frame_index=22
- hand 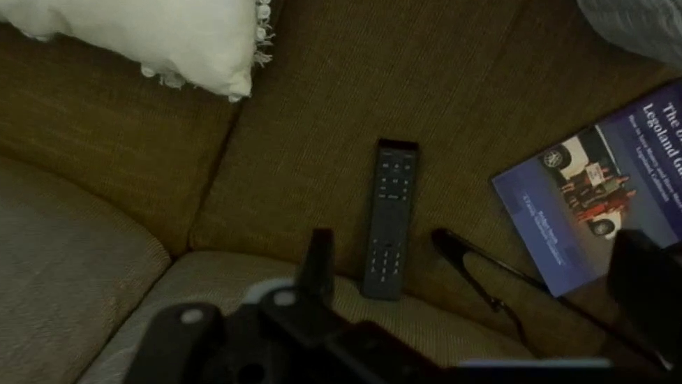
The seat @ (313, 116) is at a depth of 58.8 cm.
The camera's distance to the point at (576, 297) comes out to 59.0 cm.
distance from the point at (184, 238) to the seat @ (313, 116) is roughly 22.0 cm
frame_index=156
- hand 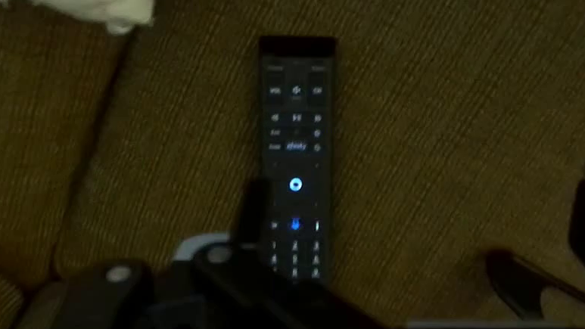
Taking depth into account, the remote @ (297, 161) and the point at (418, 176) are 8.0 cm apart.
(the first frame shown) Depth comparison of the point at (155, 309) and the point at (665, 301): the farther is the point at (155, 309).
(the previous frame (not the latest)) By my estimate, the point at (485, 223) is 58.5 cm from the camera.
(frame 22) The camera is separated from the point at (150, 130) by 59.6 cm.
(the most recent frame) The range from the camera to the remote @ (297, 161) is 34.5 cm.
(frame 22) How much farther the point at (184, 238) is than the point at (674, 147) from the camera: 11.2 cm.
